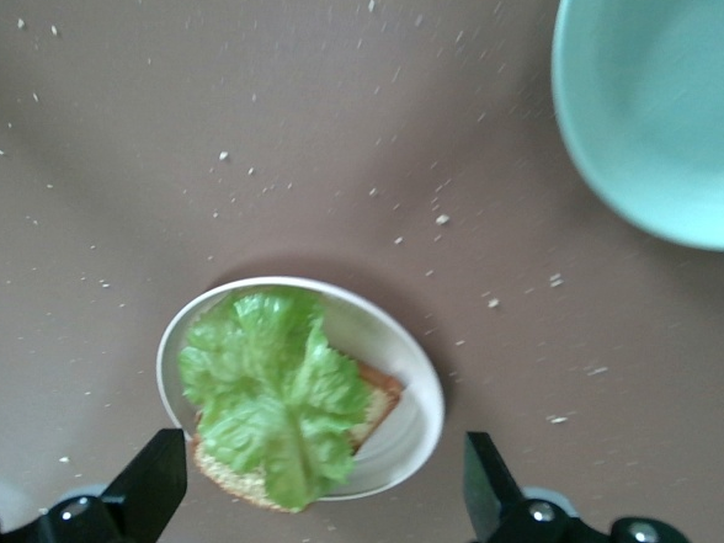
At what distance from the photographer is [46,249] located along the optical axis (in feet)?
1.070

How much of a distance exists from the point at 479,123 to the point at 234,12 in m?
0.136

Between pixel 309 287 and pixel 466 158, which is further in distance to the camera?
pixel 309 287

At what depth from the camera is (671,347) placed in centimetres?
29.1

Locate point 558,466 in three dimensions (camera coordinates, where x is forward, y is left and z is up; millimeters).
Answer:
(353, -146, -145)

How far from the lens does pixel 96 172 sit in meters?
0.292

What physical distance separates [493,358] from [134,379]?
27.5cm

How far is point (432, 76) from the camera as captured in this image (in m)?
0.237

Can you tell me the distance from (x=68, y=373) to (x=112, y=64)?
0.255 metres

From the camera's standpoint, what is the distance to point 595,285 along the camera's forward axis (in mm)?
278

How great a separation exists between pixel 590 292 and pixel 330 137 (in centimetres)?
17.6

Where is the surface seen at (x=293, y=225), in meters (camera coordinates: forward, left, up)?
(0.289, 0.041, 0.028)

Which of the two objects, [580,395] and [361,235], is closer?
[361,235]

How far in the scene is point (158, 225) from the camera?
11.95 inches

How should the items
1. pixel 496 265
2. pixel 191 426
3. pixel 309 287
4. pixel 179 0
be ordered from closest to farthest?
pixel 179 0 < pixel 496 265 < pixel 309 287 < pixel 191 426

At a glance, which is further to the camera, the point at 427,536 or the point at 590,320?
the point at 427,536

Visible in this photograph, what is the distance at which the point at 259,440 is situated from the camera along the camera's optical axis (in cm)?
31.4

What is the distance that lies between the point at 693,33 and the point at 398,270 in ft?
0.600

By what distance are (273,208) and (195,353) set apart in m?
0.113

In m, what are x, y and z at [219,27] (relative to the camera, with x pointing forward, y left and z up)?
(0.241, 0.072, 0.124)

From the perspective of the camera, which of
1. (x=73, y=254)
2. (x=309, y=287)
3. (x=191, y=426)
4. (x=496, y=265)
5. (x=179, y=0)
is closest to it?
(x=179, y=0)

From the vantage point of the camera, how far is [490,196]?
262 millimetres

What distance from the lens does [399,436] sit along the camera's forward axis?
1.101ft
